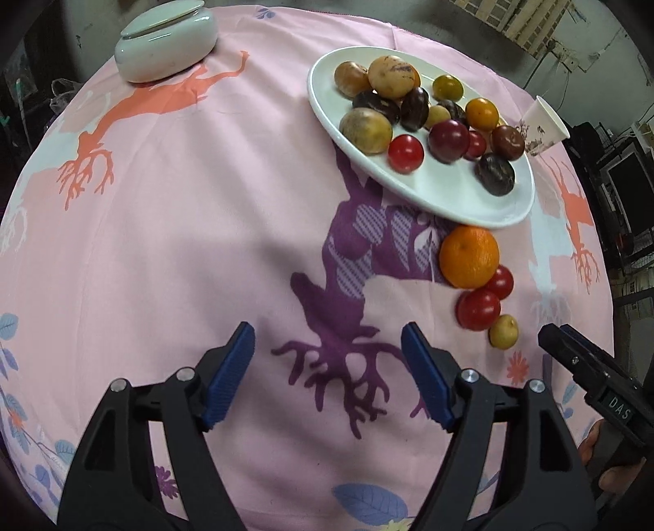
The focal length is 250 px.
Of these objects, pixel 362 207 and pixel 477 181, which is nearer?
pixel 362 207

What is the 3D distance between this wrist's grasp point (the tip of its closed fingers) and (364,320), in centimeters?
3.2

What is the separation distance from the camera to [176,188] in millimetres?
153

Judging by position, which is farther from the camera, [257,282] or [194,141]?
[194,141]

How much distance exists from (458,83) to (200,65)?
0.310m

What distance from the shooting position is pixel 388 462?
123mm

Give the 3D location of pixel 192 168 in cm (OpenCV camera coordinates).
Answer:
(-10.0, -6.8, 16.0)

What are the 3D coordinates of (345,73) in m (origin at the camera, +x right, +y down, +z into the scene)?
(0.017, -0.169, 0.183)

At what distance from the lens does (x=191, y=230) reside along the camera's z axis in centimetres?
14.7

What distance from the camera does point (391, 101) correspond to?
0.190 meters

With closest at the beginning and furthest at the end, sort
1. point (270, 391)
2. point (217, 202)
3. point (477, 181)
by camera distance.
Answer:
1. point (270, 391)
2. point (217, 202)
3. point (477, 181)

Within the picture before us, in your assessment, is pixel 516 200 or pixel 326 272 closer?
pixel 326 272

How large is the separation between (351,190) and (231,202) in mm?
85

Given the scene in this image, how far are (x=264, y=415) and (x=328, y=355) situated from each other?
54 mm

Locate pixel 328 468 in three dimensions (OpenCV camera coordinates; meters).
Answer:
(0.001, 0.131, 0.117)

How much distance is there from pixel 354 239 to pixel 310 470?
15.5 centimetres

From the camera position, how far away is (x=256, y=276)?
0.483ft

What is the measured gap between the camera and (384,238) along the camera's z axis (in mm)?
171

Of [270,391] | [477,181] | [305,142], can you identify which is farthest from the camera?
[477,181]

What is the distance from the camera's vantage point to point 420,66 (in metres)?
0.236

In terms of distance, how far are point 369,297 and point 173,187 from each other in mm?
158

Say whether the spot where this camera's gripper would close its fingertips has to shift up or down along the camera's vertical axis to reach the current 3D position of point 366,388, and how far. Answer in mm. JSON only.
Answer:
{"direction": "down", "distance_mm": 44}

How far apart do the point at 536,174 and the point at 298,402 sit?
391mm

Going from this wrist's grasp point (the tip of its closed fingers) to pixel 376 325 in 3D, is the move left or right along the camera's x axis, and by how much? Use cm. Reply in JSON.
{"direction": "right", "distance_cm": 3.1}

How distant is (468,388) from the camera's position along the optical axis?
67mm

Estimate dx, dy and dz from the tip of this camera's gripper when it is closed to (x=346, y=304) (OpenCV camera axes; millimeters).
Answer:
(12, -7, 22)

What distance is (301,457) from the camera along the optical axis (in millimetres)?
118
